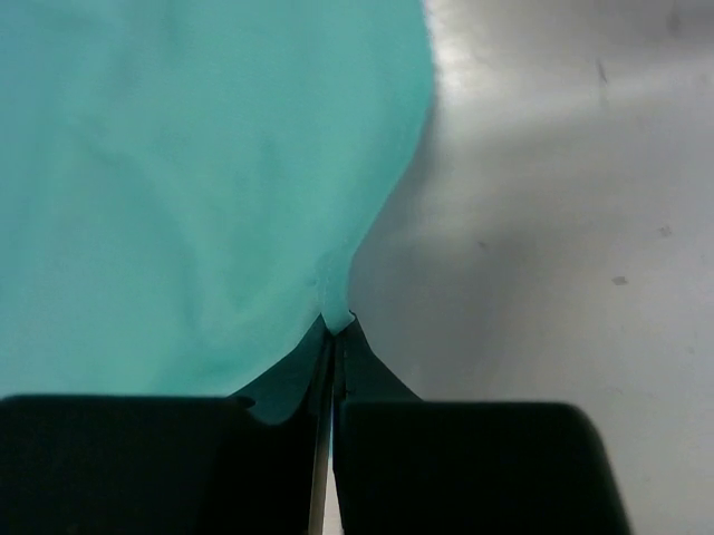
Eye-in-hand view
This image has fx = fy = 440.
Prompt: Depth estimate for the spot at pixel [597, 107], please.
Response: about 14.1 cm

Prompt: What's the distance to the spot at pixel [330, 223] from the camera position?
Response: about 17.5 cm

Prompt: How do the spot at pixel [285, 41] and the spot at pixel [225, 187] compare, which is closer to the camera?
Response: the spot at pixel [285, 41]

